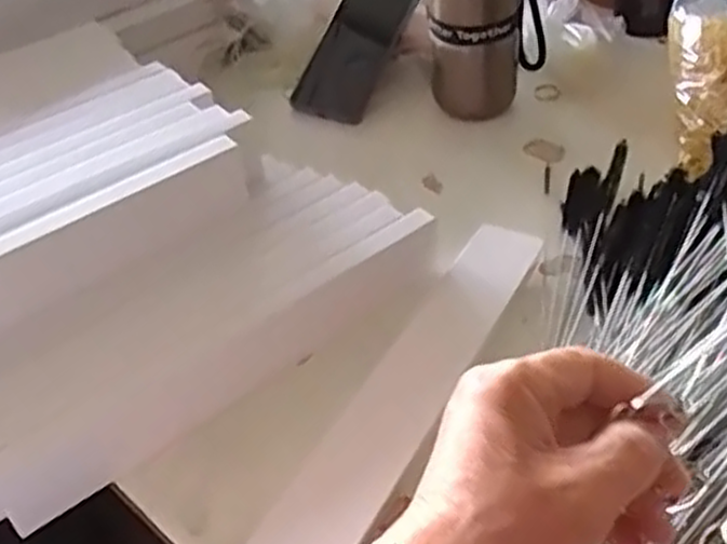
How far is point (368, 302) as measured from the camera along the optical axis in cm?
54.8

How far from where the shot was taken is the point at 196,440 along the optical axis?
50.8cm

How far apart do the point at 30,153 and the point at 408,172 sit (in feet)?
0.922

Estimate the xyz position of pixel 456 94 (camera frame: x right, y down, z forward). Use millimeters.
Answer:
(79, -151, 704)

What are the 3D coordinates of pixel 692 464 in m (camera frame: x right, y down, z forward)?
(0.152, 0.089, 0.383)

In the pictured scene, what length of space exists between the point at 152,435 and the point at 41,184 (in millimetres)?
181

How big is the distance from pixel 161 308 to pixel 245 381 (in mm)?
68

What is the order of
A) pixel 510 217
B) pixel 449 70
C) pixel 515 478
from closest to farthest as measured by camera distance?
pixel 515 478, pixel 510 217, pixel 449 70

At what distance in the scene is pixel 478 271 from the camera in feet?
1.855

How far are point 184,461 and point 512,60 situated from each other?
1.372 feet

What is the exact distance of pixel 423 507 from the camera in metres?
0.300

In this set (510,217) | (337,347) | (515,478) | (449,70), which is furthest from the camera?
(449,70)

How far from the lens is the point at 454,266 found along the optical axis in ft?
1.873

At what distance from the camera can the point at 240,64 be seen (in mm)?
816

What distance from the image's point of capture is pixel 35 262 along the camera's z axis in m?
0.506

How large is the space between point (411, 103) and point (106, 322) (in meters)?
0.366

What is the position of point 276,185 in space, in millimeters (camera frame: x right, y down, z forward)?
(-62, -62, 591)

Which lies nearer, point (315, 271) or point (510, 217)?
point (315, 271)

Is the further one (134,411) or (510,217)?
(510,217)

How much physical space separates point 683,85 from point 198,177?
1.269 feet

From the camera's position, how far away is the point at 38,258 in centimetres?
50.6

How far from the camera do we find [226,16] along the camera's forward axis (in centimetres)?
77.9

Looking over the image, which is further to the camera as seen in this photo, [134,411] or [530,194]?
[530,194]
